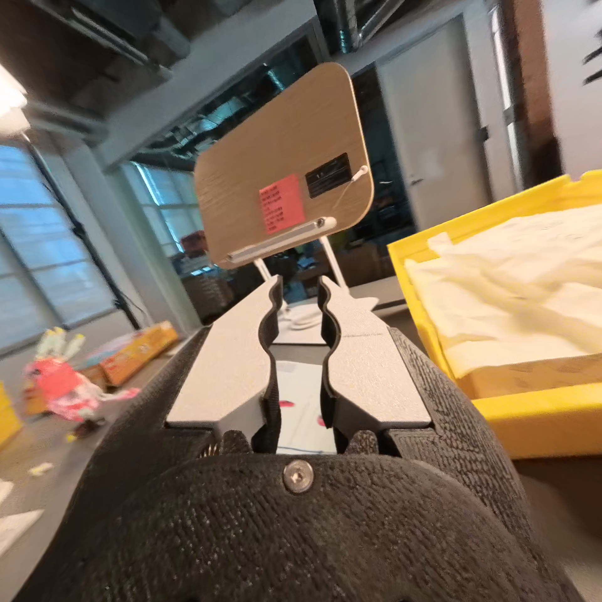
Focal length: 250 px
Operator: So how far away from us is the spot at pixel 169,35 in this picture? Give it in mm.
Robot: 2202 mm
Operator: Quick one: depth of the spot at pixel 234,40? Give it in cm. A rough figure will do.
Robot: 232 cm
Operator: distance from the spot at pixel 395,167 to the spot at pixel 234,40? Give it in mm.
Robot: 2407 mm
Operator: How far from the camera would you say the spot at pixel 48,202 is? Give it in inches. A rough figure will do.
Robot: 113 in
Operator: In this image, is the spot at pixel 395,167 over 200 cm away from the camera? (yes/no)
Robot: yes
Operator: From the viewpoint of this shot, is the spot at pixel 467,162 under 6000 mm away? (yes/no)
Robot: yes
